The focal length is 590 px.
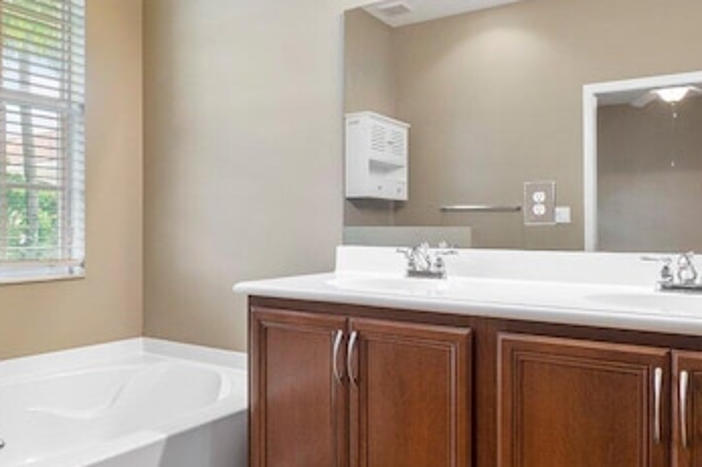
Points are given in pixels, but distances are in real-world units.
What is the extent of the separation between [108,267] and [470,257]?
1835 millimetres

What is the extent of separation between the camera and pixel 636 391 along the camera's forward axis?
119cm

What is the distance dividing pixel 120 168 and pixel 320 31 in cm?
127

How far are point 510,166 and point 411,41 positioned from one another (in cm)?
63

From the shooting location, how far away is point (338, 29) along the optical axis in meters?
2.36

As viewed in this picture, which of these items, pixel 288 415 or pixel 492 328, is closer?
pixel 492 328

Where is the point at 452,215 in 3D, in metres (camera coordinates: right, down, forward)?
(0.36, -0.07, 2.09)

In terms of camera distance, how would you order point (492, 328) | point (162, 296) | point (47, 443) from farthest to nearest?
1. point (162, 296)
2. point (47, 443)
3. point (492, 328)

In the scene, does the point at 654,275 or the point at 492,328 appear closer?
the point at 492,328

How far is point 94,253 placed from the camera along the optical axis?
285 cm

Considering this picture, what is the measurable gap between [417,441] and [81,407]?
180 cm

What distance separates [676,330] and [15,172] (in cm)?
258

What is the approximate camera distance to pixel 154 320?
9.95ft

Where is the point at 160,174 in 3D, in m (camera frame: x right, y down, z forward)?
(-0.96, -0.30, 2.99)

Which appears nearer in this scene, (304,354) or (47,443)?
(304,354)

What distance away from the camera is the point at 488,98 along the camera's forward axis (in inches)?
79.4

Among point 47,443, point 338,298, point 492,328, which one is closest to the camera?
point 492,328

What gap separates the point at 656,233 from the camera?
5.56ft

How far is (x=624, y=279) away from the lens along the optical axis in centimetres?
174

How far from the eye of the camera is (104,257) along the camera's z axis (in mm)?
2901

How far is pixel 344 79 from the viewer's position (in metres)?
2.34

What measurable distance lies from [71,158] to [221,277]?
903 millimetres

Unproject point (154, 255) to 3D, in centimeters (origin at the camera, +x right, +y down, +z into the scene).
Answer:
(-100, 11, 303)
